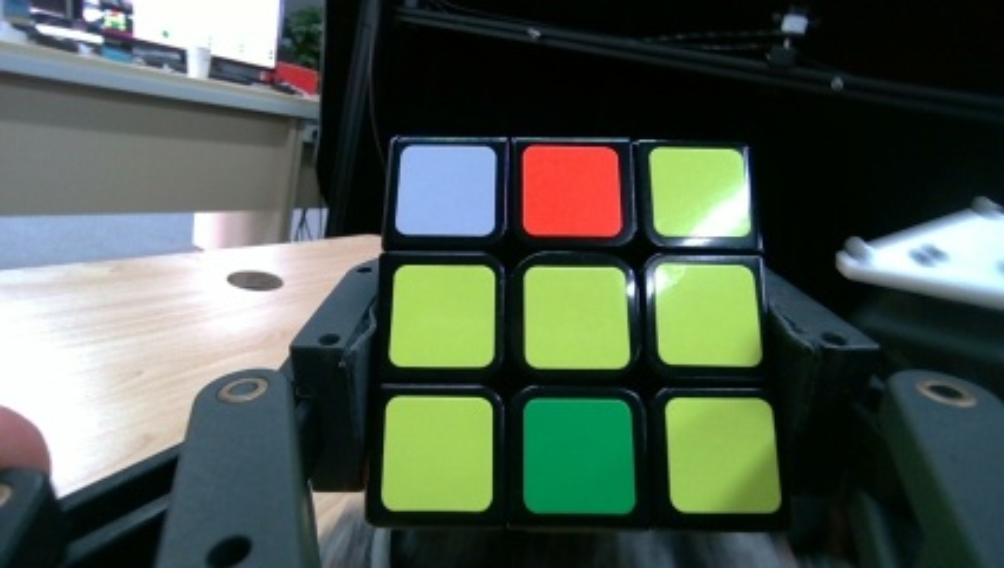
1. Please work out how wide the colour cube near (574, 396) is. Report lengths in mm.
56 millimeters
